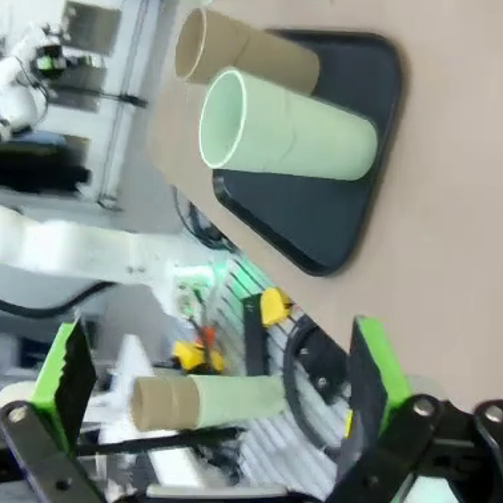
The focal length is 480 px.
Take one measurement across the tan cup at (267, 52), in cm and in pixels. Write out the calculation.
Physical size ≈ 16.8 cm
Opposite edges: (177, 43), (319, 58)
Size in the image = √((319 - 177)² + (58 - 43)²) = 143 px
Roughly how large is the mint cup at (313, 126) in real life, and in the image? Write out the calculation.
Physical size ≈ 17.1 cm
Opposite edges: (201, 116), (376, 132)
Size in the image = √((376 - 201)² + (132 - 116)²) = 176 px
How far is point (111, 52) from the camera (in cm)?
405.4
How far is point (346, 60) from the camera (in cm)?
50.2
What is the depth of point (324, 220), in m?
0.51
